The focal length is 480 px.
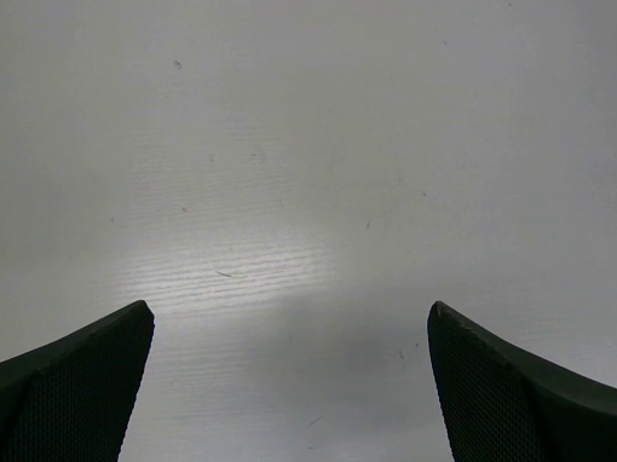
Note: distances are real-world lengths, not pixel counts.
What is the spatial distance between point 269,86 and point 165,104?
0.081m

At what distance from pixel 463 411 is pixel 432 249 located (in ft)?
0.856

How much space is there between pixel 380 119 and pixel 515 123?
10.9 cm

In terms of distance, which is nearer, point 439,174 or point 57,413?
point 57,413

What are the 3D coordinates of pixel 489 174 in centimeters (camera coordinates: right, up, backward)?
(14.1, 4.4, -37.4)

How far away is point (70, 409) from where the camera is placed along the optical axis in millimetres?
96

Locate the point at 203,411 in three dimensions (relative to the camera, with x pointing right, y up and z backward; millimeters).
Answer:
(-76, -132, -339)

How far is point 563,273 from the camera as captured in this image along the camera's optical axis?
0.365 m

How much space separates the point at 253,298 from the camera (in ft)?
1.155

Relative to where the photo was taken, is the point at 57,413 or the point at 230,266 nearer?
the point at 57,413

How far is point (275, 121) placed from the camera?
0.372 m

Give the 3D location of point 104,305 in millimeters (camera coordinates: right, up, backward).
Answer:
(-150, -55, -347)

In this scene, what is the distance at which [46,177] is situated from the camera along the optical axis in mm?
358

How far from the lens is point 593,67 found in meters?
0.391

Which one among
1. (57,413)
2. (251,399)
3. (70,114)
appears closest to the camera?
(57,413)

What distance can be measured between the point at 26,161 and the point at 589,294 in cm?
44.3

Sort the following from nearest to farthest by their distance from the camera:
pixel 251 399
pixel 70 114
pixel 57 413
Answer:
1. pixel 57 413
2. pixel 251 399
3. pixel 70 114

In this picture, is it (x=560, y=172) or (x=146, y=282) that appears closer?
(x=146, y=282)

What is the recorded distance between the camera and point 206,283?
352mm

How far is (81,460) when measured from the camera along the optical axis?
99 millimetres

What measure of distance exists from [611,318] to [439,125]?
0.200 m

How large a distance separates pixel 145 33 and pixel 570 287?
1.262 feet

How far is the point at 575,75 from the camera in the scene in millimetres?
389
